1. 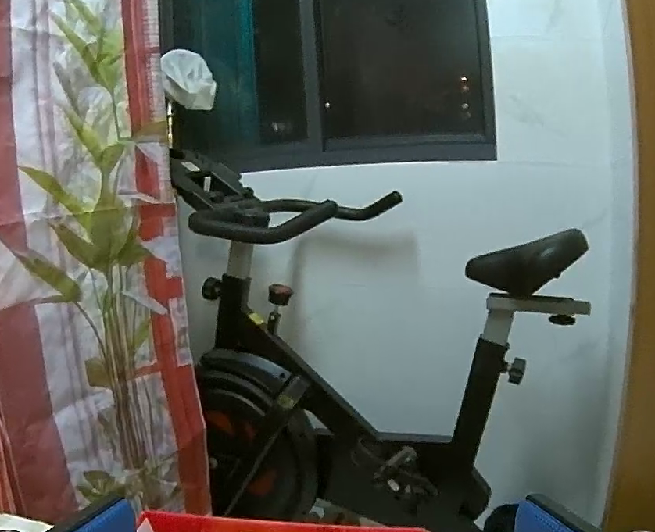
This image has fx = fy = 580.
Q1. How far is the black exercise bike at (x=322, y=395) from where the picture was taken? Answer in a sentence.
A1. It's 1.28 m away.

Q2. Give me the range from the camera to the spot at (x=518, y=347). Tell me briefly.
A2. Depth: 1.37 m.

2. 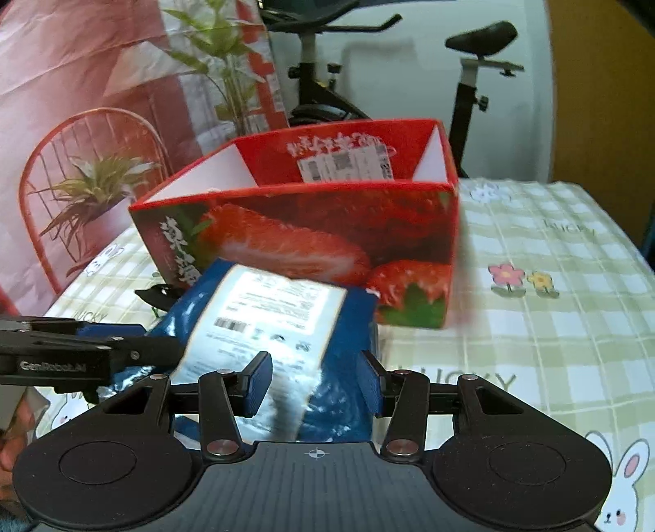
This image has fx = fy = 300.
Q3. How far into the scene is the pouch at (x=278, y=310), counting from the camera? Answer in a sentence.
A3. It's about 0.20 m away.

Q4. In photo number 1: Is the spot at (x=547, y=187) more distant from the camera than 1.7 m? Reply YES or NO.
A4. NO.

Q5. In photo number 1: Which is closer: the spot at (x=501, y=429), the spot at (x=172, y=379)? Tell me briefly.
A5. Going with the spot at (x=172, y=379).

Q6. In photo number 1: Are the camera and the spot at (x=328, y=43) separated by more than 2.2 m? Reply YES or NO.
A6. NO.

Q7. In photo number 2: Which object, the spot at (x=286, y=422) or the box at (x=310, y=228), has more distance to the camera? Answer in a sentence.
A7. It would be the box at (x=310, y=228).

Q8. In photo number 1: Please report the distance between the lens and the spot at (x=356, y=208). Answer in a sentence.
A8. I'd estimate 1.41 m.

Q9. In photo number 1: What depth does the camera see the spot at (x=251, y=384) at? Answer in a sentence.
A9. That's 1.31 m.

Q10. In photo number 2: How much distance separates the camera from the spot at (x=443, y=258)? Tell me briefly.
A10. Somewhere near 0.20 m.

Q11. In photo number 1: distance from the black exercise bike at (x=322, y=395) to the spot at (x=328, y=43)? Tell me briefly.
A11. Roughly 0.98 m in a straight line.

